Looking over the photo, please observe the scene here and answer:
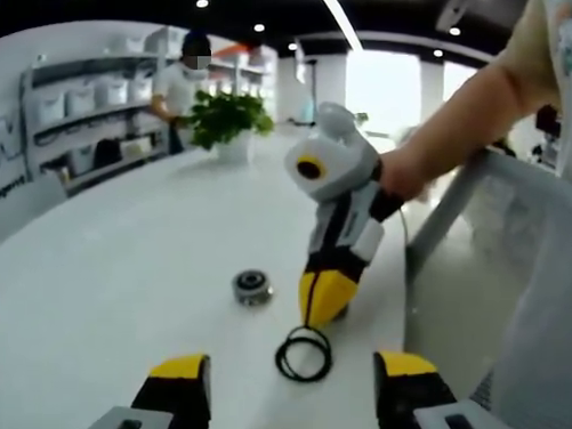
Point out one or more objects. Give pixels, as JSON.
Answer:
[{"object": "ring", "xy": [303, 355]}, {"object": "mesh chair", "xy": [554, 307]}, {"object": "person", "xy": [183, 78]}]

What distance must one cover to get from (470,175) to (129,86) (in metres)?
2.52

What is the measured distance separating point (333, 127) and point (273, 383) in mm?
223

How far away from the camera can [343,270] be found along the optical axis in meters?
0.18

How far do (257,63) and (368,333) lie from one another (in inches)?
172.94

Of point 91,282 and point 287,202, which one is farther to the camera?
point 287,202

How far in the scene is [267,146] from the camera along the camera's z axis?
128.5cm

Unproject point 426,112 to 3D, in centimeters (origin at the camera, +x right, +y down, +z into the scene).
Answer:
(287.2, -221.4, 413.7)

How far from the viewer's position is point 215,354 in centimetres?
18.2

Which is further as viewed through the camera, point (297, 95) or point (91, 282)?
point (297, 95)

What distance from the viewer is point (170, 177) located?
0.79m

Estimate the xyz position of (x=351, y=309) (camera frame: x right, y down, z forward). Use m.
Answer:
(0.068, 0.097, 0.230)

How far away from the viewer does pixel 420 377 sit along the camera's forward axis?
67 mm

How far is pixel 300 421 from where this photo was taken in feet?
0.41

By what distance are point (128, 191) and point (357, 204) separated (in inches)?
30.68

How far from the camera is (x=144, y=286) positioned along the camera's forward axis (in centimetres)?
26.4

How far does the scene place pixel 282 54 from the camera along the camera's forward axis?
4.42 m

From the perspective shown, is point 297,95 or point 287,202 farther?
point 297,95
